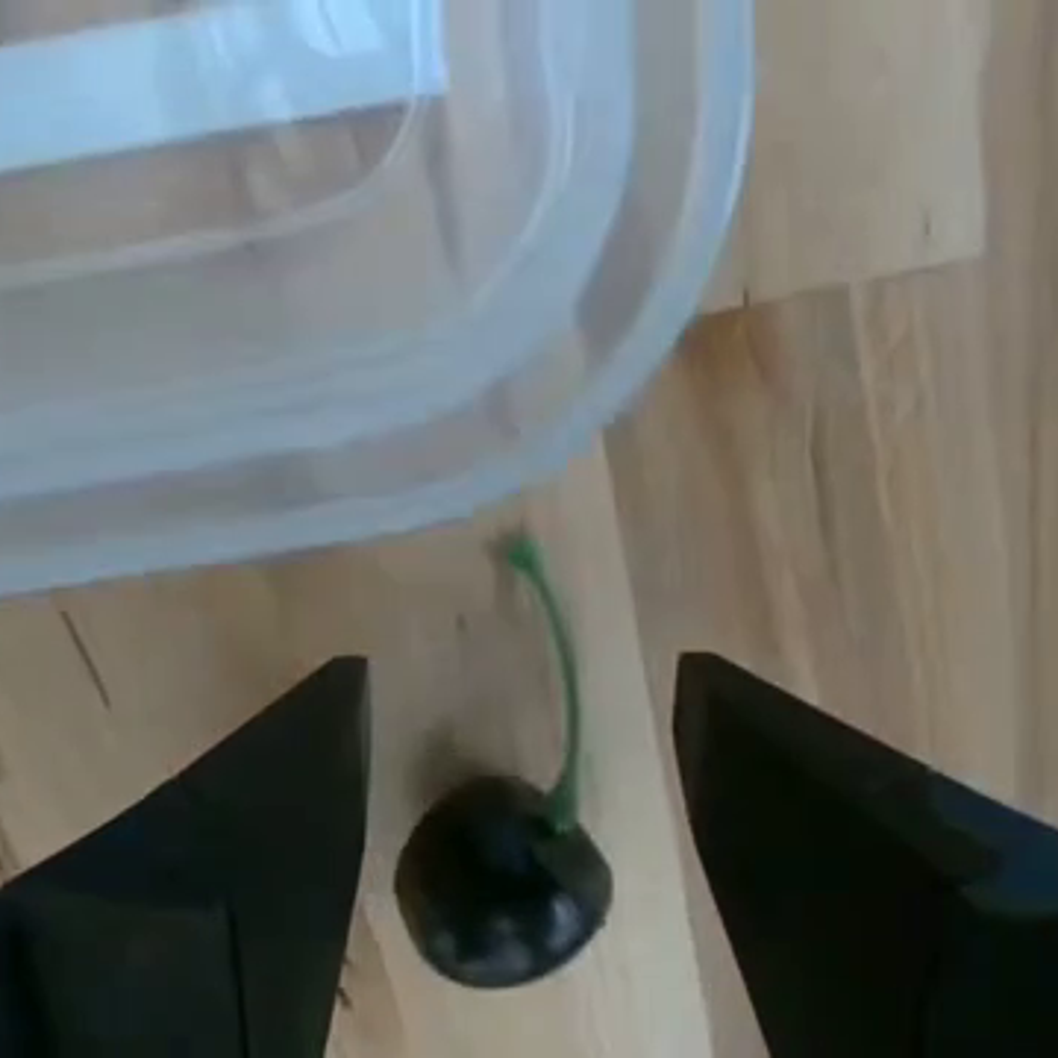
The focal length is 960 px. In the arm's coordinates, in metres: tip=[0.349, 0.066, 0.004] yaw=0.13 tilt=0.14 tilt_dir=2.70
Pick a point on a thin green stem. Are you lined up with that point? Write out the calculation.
Thin green stem: at (521, 548)
Where the gripper would land: (538, 649)
Error right in the picture ≈ -0.002 m
Error up in the picture ≈ 0.013 m
Picture right, in the arm's axes = (cos(yaw), sin(yaw)) = (cos(0.13), sin(0.13)) = (0.992, 0.130)
Picture up, in the arm's axes = (-sin(yaw), cos(yaw)) = (-0.130, 0.992)
Move = error right × picture right + error up × picture up = -0.002 × (0.992, 0.130) + 0.013 × (-0.130, 0.992) = (-0.004, 0.013) m
New position = tip + move = (0.349, 0.066) + (-0.004, 0.013) = (0.345, 0.079) m
Distance to move = √((-0.004)² + 0.013²) = 0.014 m
Lined up (within 0.02 m)? 0.014 < 0.02, so yes
